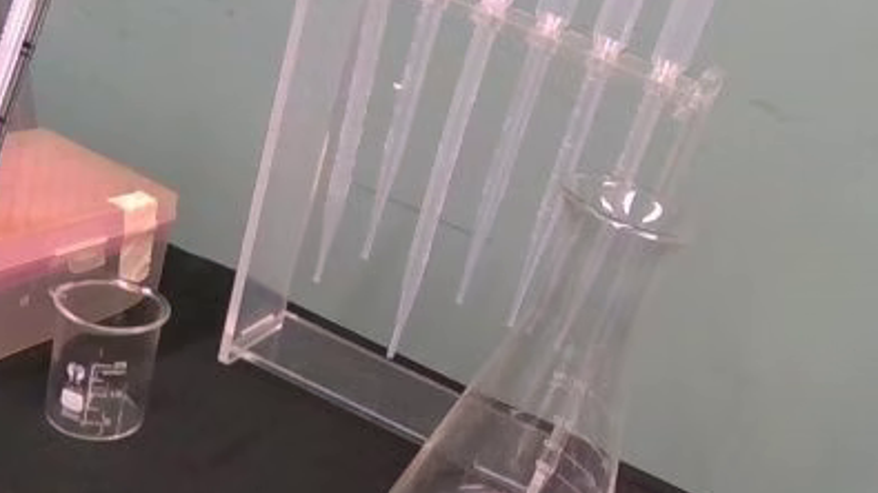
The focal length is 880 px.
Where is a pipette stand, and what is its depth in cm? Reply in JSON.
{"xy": [274, 329], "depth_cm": 41.6}
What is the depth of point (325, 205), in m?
0.416
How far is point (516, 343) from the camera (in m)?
0.285
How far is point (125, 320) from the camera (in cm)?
32.7
